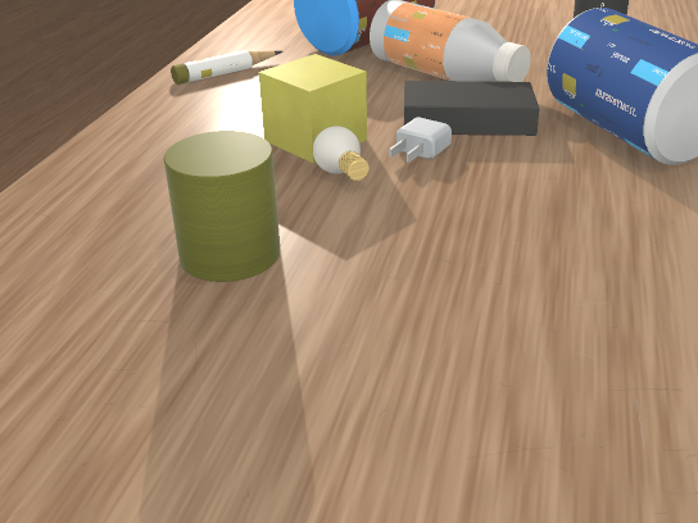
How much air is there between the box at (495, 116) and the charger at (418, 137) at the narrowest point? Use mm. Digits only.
5
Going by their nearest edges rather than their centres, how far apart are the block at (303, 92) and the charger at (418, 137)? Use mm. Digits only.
25
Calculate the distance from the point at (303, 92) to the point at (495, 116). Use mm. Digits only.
133
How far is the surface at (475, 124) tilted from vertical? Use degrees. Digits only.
0
